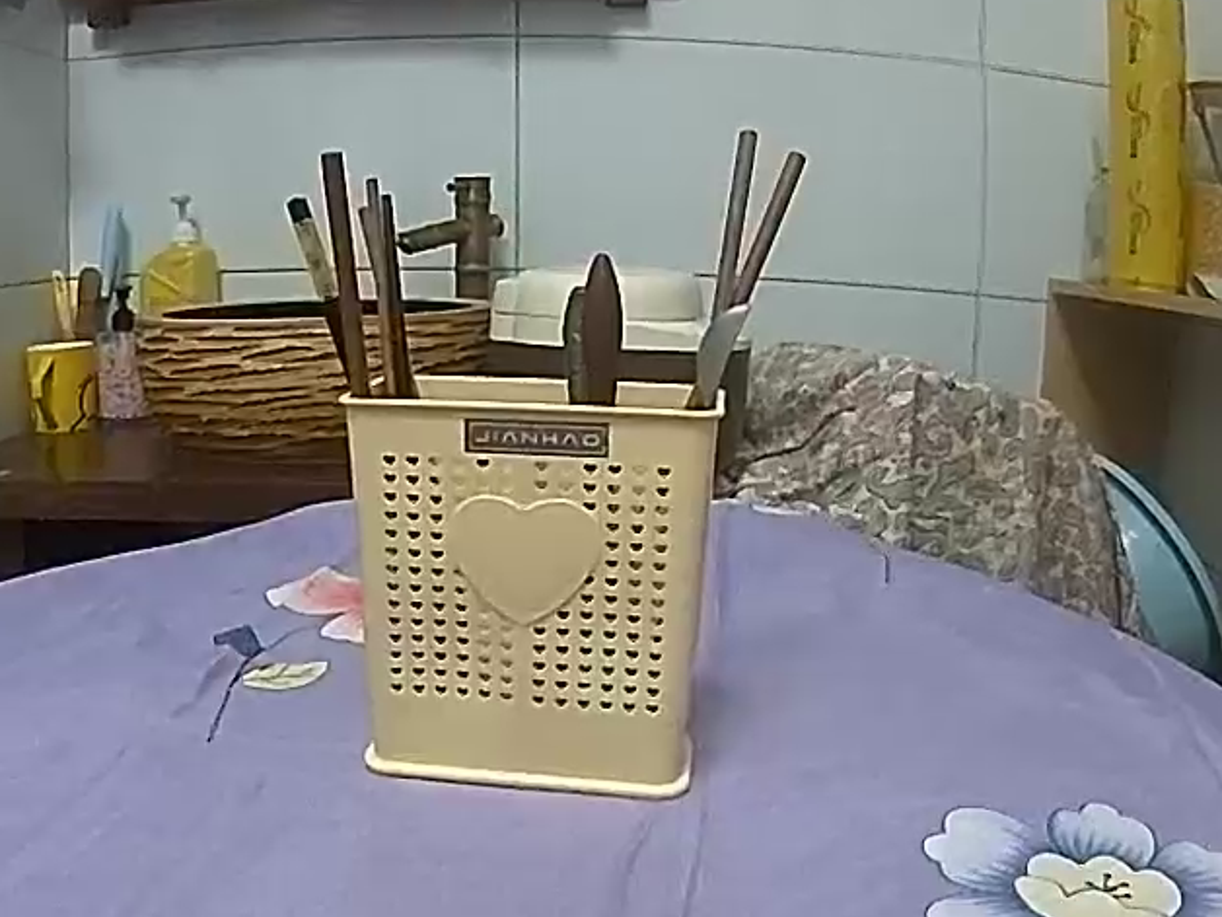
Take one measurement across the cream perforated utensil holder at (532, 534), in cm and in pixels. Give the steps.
True span ≈ 12.9 cm
Edges: (364, 577), (700, 593)
Apparent span = √((700 − 364)² + (593 − 577)²) = 336 px
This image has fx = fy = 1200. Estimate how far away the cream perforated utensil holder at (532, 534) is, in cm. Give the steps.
Depth = focal length × true span / apparent span = 1200 × 12.9 / 336 = 46.1 cm
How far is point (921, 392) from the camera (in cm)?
98.2
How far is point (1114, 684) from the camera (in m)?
0.55
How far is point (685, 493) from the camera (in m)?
0.43
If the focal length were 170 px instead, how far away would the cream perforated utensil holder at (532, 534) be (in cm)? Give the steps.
Depth = focal length × true span / apparent span = 170 × 12.9 / 336 = 6.5 cm
